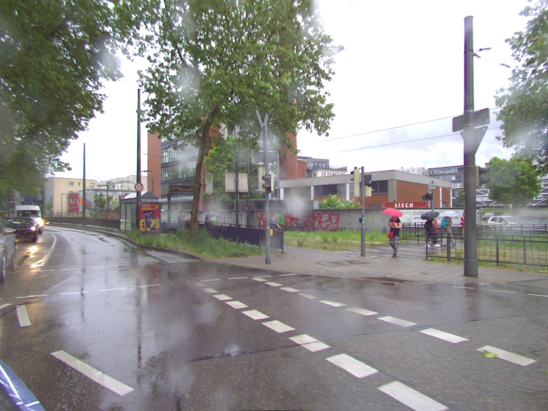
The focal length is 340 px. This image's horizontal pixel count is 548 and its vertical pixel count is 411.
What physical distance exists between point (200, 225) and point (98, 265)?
758 centimetres

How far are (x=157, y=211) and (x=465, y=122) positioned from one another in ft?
57.6

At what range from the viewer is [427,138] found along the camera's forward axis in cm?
1888

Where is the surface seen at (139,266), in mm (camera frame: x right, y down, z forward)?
(-8264, 3653, 20990)

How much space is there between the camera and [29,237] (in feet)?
68.3

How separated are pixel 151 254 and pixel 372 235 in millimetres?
14760

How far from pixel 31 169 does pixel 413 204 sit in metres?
33.8

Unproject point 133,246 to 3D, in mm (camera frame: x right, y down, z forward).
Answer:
(-7818, 2219, 19079)

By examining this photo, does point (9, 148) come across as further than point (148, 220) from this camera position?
Yes

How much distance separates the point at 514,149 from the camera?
2258cm

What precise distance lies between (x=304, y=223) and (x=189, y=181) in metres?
34.7

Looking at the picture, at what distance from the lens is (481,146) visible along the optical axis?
8920 millimetres

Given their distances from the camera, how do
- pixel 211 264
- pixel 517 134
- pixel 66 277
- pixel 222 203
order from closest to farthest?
pixel 66 277, pixel 211 264, pixel 517 134, pixel 222 203

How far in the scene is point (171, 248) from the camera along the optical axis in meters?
14.9

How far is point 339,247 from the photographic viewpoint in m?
16.9

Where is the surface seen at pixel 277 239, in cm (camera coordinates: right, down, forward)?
(16, 138, 1434)

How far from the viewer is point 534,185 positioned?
44.9 m

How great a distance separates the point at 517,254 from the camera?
43.4 feet

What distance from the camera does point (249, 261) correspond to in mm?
12127

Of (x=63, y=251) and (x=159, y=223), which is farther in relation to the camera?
(x=159, y=223)

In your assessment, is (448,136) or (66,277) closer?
(66,277)

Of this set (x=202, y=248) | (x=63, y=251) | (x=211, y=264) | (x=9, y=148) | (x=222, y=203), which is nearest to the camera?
(x=211, y=264)

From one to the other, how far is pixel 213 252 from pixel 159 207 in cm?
938
